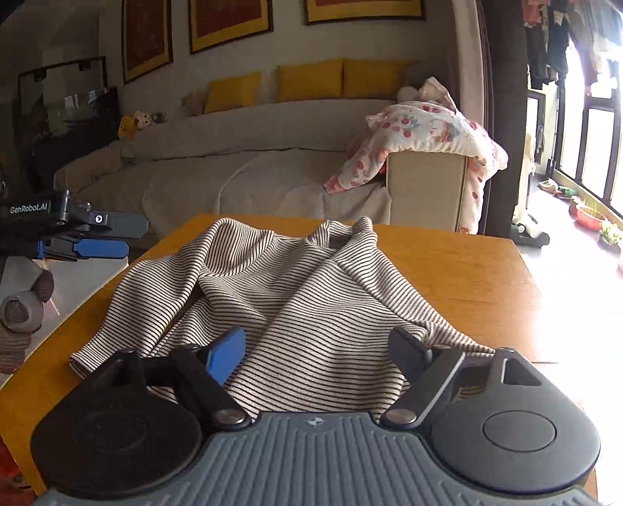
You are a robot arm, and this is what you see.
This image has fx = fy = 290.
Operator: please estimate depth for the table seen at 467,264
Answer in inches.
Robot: Roughly 13.7in.
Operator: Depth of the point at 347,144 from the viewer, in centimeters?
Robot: Roughly 140.4cm.
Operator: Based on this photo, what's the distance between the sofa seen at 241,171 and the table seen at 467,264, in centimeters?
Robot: Roughly 99.0cm.
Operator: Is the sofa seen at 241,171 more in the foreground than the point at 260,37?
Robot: Yes.
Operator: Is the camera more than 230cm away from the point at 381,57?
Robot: No.
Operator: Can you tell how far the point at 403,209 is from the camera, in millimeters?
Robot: Roughly 843mm.
